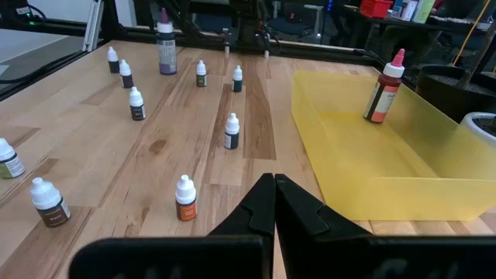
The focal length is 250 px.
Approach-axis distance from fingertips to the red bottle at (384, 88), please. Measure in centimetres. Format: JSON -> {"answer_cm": 31.3}
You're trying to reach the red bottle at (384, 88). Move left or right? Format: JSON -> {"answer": "right"}
